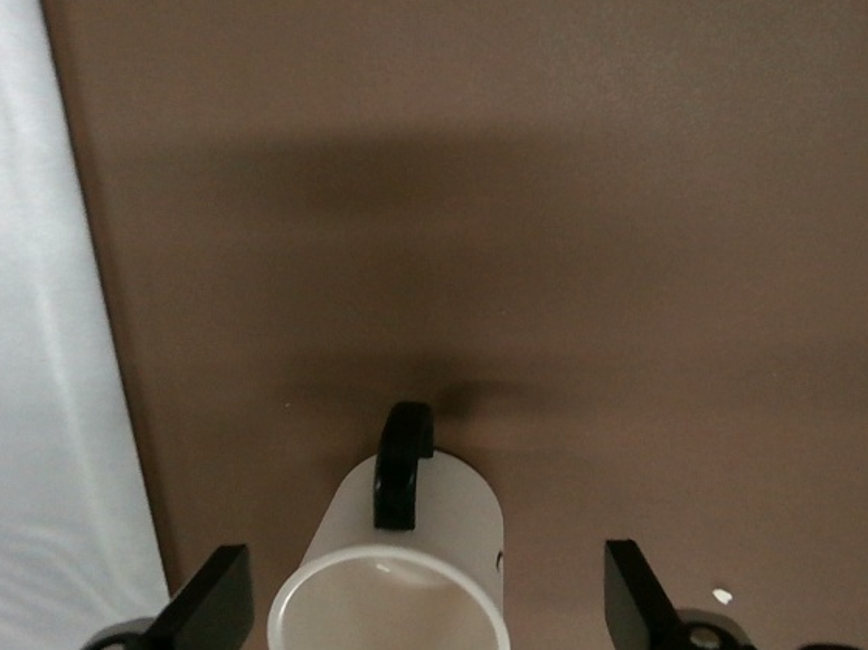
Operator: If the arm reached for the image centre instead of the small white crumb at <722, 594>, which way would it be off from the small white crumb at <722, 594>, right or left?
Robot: Left.
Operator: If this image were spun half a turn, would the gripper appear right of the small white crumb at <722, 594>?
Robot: Yes.
